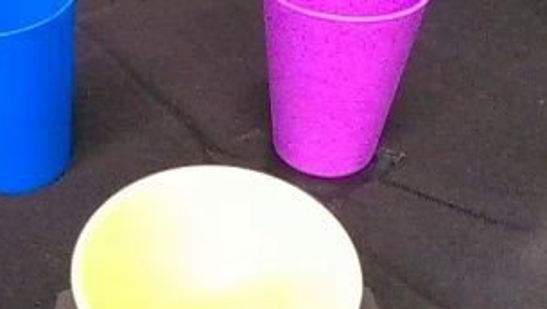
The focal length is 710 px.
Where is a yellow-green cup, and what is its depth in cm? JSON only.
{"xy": [217, 284], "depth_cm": 18.7}
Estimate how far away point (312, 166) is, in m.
0.296
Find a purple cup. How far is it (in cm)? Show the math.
Pixel: (343, 60)
Endpoints: (266, 61), (406, 61)
Apparent size = 406 − 266 = 140 px
Actual size ≈ 5.3 cm
Distance from the camera = focal length × actual size ÷ apparent size = 710 × 5.3 ÷ 140 = 26.9 cm
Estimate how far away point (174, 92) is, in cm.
35.2
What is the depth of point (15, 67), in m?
0.249
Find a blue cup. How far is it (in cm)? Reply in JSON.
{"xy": [4, 78], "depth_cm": 25.1}
